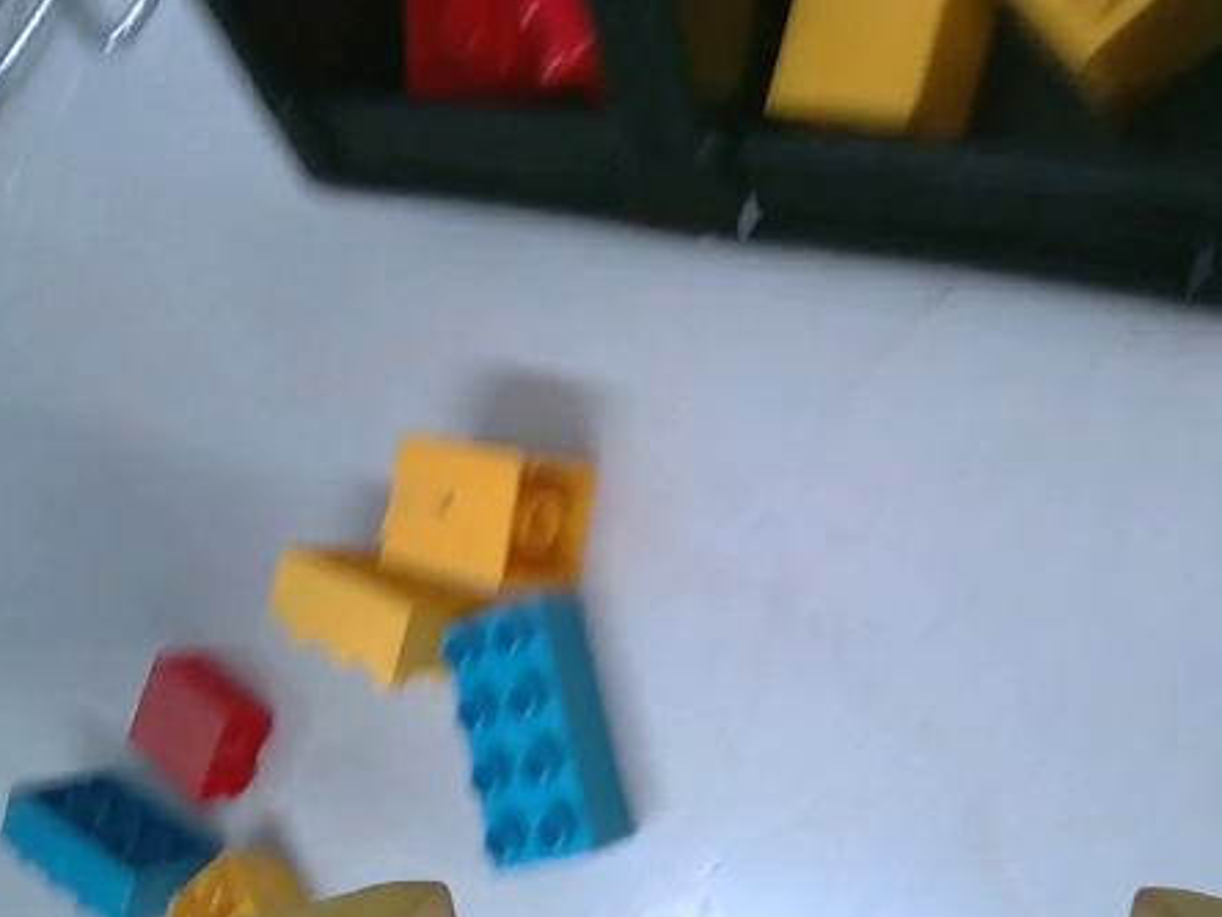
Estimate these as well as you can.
[request] Shifting my gaze from the yellow square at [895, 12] to the blue lego at [546, 777] in this shot, do my eyes move right or left?
[reply] left
[request] Working right-to-left across the frame, which of the blue lego at [546, 777] and the yellow square gets handled last, the yellow square or the blue lego at [546, 777]?
[reply] the blue lego
[request] If a waterline drawn on the image rose steadily from its bottom edge, which of the blue lego at [546, 777] or the yellow square would it reach last?
[reply] the yellow square
